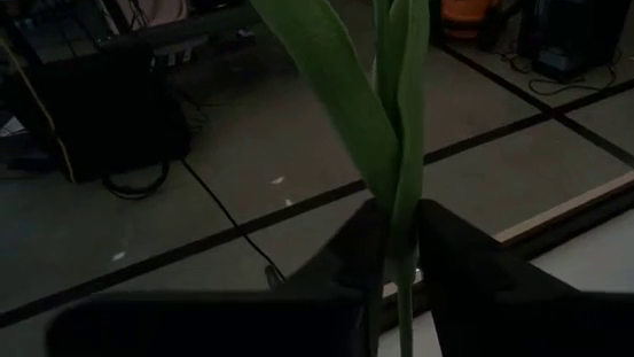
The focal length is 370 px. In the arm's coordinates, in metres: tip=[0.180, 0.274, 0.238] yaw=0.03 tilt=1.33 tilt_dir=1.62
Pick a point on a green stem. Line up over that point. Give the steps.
Green stem: at (400, 173)
Where the gripper would land: (403, 219)
Gap right in the image ≈ 0.000 m
Gap up in the image ≈ -0.001 m
Image right, in the arm's axes = (cos(yaw), sin(yaw)) = (cos(0.03), sin(0.03)) = (1.000, 0.030)
Image up, in the arm's axes = (-sin(yaw), cos(yaw)) = (-0.030, 1.000)
Move = gap right × image right + gap up × image up = 0.000 × (1.000, 0.030) + (-0.001) × (-0.030, 1.000) = (0.000, -0.001) m
Goal = tip + move = (0.180, 0.274) + (0.000, -0.001) = (0.180, 0.273) m
Length of the move = √(0.000² + (-0.001)²) = 0.001 m
Lined up before the move (within 0.02 m)? 0.001 < 0.02, so yes
